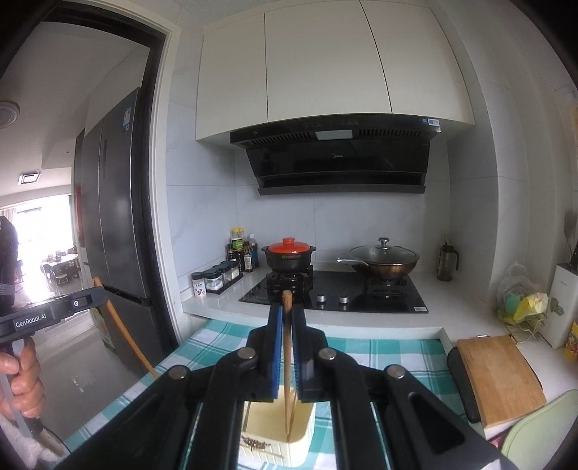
Question: Depth reading at the surface at (262,269), in metres?
Answer: Around 1.31 m.

Question: Depth of the surface at (230,218) from the viewer, in metres?
Answer: Around 1.29 m.

Question: Checking: how far is the surface at (264,199) from my camera right now, in metres?
Answer: Around 1.30 m.

Question: What's the 3D distance the surface at (264,199) to the surface at (391,131), in metres?
Answer: Around 0.82 m.

Question: Between the surface at (132,378) and the surface at (228,104), which is at greater depth?
Answer: The surface at (132,378).

Question: What depth would a depth sensor at the camera report for the surface at (117,160), in metres?
Answer: Around 0.81 m.

Question: Give the depth of the surface at (391,131) relative to the camera. Answer in metres.
Answer: Around 0.73 m.

Question: What's the as-the-crow-flies distance from the surface at (228,104) to the surface at (230,218), in metres?
Answer: Around 0.66 m.

